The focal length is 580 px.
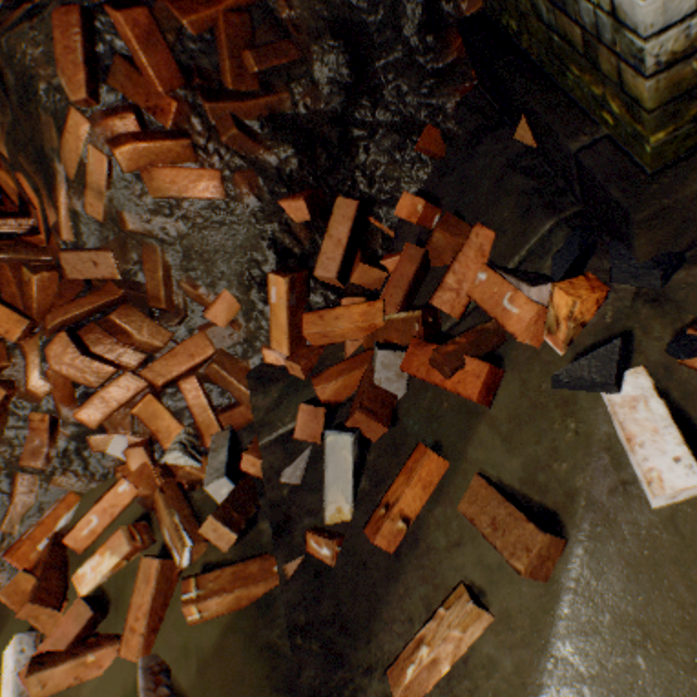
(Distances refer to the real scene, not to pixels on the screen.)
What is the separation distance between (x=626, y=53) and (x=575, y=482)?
1.03 meters

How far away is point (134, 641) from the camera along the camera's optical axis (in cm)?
212

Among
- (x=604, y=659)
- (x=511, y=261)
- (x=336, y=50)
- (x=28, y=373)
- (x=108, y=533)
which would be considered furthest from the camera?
(x=108, y=533)

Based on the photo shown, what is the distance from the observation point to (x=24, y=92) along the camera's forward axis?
7.09 feet

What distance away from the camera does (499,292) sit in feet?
5.68

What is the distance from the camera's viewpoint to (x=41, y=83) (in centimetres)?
205

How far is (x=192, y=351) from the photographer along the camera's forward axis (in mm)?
2458

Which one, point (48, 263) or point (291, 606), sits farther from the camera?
point (48, 263)

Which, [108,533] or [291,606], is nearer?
[291,606]

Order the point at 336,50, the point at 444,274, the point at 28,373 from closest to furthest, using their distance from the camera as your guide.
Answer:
the point at 444,274 < the point at 336,50 < the point at 28,373

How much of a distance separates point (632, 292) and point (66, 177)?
2007mm

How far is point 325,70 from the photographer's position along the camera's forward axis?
2.17 m

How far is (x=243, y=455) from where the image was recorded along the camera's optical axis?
7.23 ft

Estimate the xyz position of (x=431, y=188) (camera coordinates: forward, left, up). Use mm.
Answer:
(2233, -336, 631)

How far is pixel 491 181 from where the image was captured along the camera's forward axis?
1959 millimetres

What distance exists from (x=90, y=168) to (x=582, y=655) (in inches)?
84.5

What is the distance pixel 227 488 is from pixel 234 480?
4cm

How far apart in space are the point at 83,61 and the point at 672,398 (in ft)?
6.79

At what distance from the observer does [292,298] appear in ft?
7.12

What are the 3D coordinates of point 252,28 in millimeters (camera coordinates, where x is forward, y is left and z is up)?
(2122, 341, 1180)

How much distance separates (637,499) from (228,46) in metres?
2.01

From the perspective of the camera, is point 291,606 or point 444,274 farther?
point 444,274

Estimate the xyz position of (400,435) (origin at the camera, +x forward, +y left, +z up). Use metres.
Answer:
(1.93, -0.18, -0.28)
